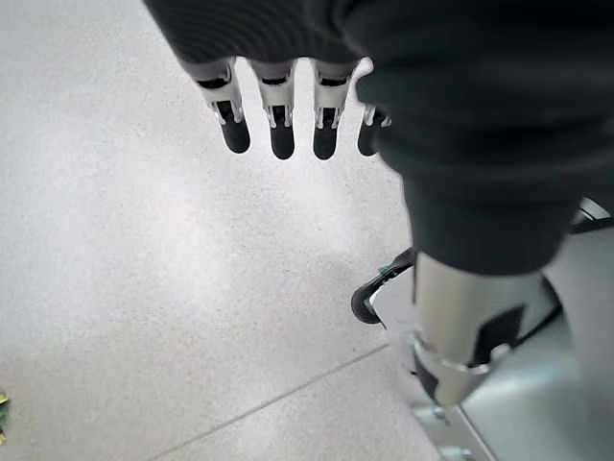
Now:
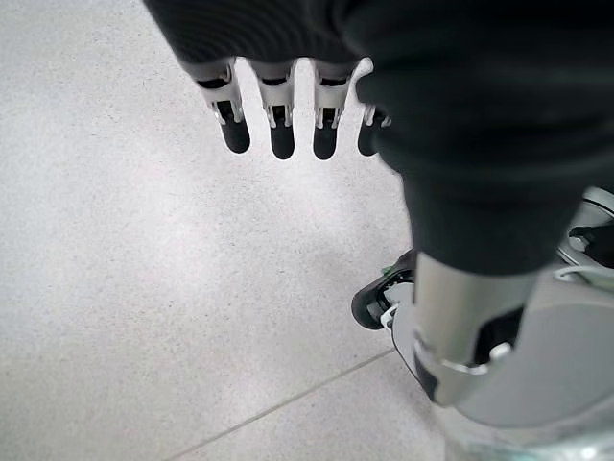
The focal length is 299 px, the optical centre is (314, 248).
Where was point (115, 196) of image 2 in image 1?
[140, 203]
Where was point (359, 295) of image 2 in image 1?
[358, 292]
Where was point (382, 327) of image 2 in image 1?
[379, 321]
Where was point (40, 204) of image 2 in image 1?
[73, 210]
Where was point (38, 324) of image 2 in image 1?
[67, 318]
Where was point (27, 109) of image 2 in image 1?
[64, 127]
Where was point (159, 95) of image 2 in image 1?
[181, 115]
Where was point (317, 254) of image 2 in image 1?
[319, 255]
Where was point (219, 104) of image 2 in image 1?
on the gripper
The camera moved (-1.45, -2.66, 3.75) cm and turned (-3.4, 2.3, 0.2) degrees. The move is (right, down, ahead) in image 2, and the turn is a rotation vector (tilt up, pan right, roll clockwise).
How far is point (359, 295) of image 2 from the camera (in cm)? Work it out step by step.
In image 1: (358, 292)
Lens distortion: small
Corrected for the turn = (358, 292) rotated by (3.4, -2.3, -0.2) degrees = (346, 274)
Parallax in y = 274 - 295 = -21 px
Pixels from centre = 274 - 248 = 26 px
Depth = (focal length * move down - pixels from centre * move ahead) / parallax = (299 * (-2.66) - 26 * 3.75) / (-21) = (-795.34 - 97.5) / (-21) = -892.84 / (-21) = 42.5 cm
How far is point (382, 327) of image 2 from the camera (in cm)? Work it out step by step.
In image 1: (379, 321)
Lens distortion: small
Corrected for the turn = (379, 321) rotated by (3.4, -2.3, -0.2) degrees = (366, 302)
Parallax in y = 302 - 327 = -25 px
Pixels from centre = 302 - 248 = 54 px
Depth = (focal length * move down - pixels from centre * move ahead) / parallax = (299 * (-2.66) - 54 * 3.75) / (-25) = (-795.34 - 202.5) / (-25) = -997.84 / (-25) = 39.9 cm
